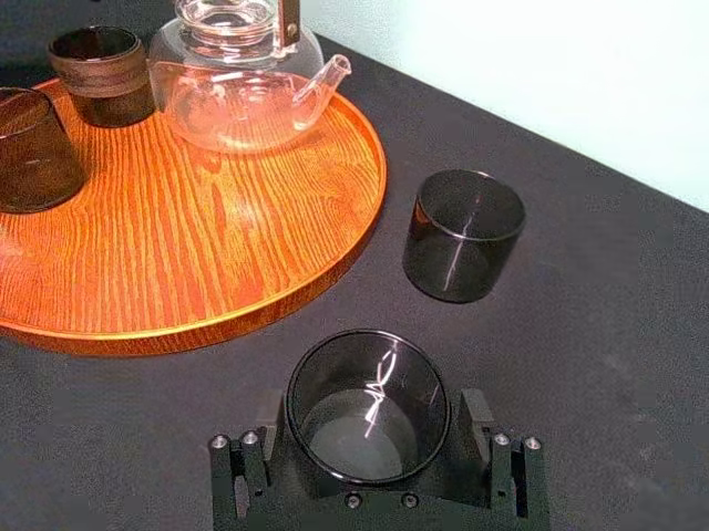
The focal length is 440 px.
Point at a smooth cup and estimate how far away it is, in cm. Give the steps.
Location: (33, 149)
Edges: (43, 92), (43, 210)
Apparent size = 210 − 92 = 118 px
Actual size ≈ 7.9 cm
Distance from the camera = focal length × actual size / apparent size = 440 × 7.9 / 118 = 29.5 cm
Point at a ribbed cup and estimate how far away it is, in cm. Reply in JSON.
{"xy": [103, 72], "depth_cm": 33.7}
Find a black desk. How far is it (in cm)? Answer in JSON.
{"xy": [576, 366], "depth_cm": 25.3}
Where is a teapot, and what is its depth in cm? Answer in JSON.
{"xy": [238, 83], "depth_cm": 31.6}
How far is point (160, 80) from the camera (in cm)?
33.1
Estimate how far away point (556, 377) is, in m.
0.248
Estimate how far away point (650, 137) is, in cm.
36.8
